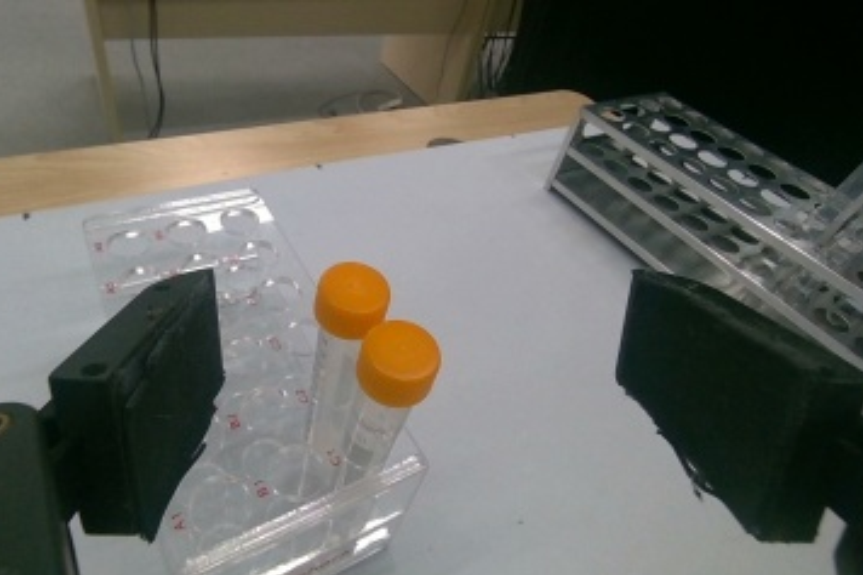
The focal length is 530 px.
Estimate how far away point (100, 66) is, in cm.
138.3
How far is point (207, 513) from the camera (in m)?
0.149
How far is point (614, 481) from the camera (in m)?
0.253
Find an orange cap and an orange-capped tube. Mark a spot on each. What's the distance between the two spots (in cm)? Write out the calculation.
Orange cap: at (398, 355), depth ≈ 13.4 cm
Orange-capped tube: at (352, 292), depth ≈ 14.7 cm
Difference in the image plane ≈ 2.0 cm
Depth difference = 14.7 − 13.4 = 1.3 cm
Distance = √(difference in the image plane² + depth difference²) = √(2.0² + 1.3²) = 2.4 cm
